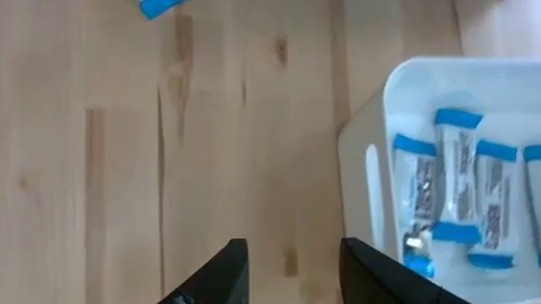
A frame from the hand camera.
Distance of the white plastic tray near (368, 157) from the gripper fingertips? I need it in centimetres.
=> Something like 13.0 cm.
